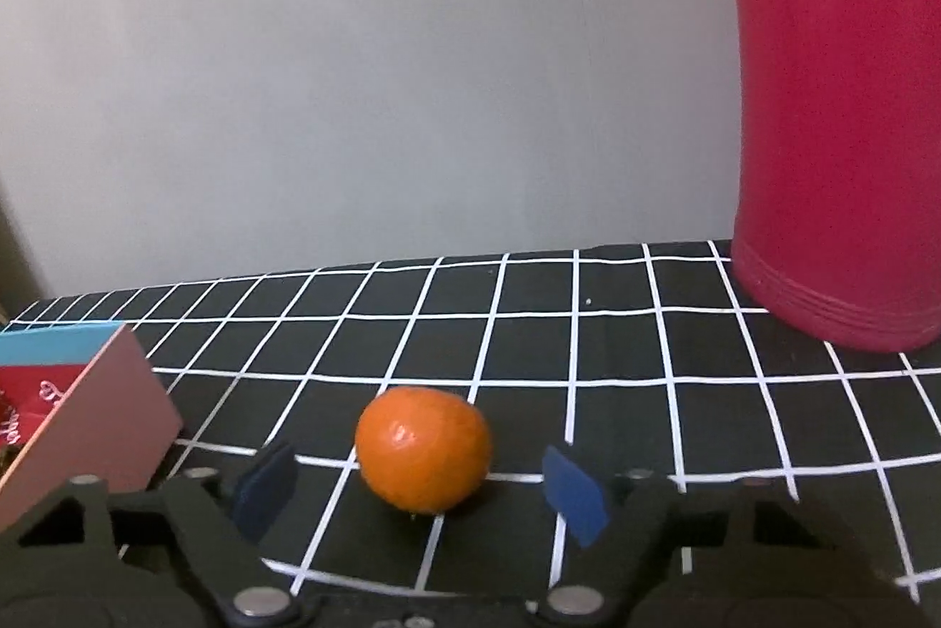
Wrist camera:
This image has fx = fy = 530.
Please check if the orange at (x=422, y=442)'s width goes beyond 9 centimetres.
no

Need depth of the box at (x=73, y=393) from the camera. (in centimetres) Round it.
about 16 centimetres

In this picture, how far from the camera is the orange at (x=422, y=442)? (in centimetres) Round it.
about 15 centimetres

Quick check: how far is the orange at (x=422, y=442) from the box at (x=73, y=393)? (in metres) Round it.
about 0.13 metres

